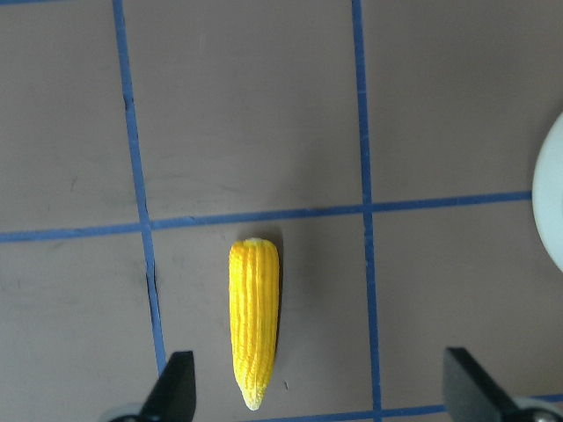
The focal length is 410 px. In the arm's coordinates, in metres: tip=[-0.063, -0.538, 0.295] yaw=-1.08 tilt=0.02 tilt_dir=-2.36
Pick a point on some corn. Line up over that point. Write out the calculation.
Corn: pixel (252, 257)
Spot straight below the gripper: (293, 231)
Gap right in the image: about -0.042 m
Gap up in the image: about -0.016 m
Image right, in the arm's axes = (cos(yaw), sin(yaw)) = (cos(-1.08), sin(-1.08)) = (0.471, -0.882)
Image up, in the arm's axes = (-sin(yaw), cos(yaw)) = (0.882, 0.471)
Move = gap right * image right + gap up * image up = -0.042 * (0.471, -0.882) + (-0.016) * (0.882, 0.471) = (-0.034, 0.030) m
New position = tip + move = (-0.063, -0.538) + (-0.034, 0.030) = (-0.097, -0.508) m
Distance to move = sqrt((-0.034)^2 + 0.030^2) = 0.045 m
Lined up to begin with (within 0.02 m)? 0.045 >= 0.02, so no
